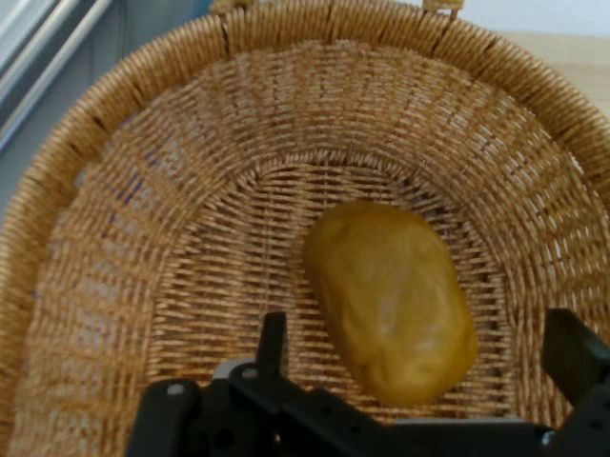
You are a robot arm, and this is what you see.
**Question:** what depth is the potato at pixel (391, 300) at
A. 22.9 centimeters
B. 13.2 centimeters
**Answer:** A

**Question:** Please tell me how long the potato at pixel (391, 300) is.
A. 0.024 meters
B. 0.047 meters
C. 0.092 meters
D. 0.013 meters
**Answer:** C

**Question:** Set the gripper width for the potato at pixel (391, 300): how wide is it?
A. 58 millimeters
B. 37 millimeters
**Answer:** A

